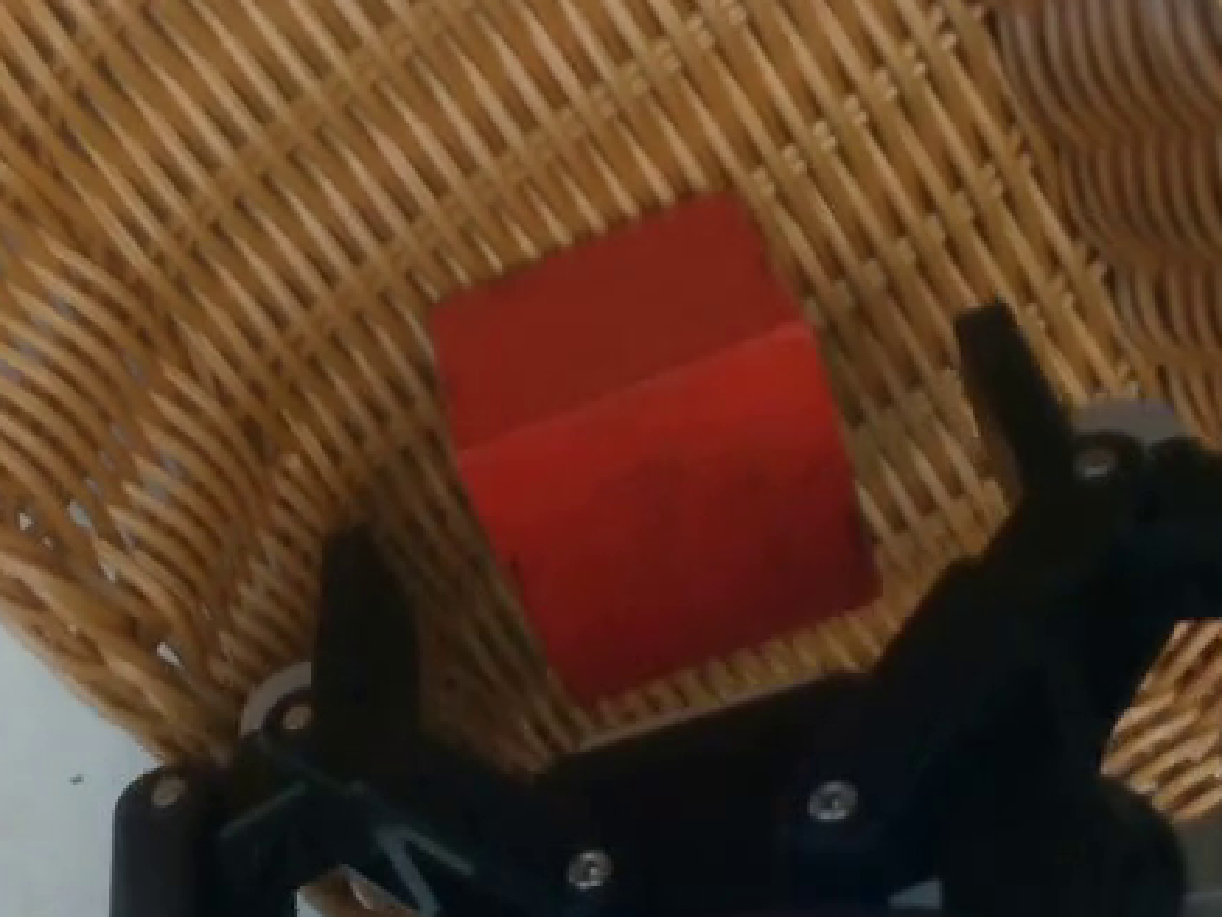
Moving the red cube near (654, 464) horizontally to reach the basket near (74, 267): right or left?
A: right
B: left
B
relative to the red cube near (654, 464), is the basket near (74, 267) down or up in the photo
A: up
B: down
A
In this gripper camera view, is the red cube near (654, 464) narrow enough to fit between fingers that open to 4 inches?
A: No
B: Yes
B
